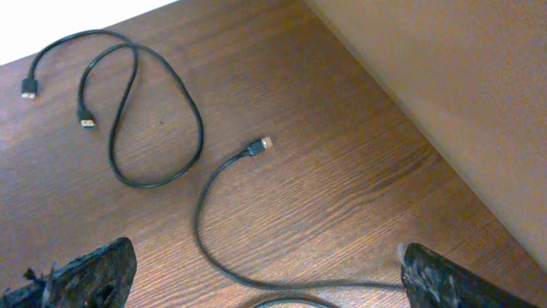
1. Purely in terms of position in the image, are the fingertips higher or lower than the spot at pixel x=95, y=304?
higher
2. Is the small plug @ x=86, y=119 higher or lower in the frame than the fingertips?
higher
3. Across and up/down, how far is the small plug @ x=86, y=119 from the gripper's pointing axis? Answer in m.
left 0.237 m, down 0.035 m
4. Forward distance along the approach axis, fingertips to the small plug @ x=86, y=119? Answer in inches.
about 10.4 in
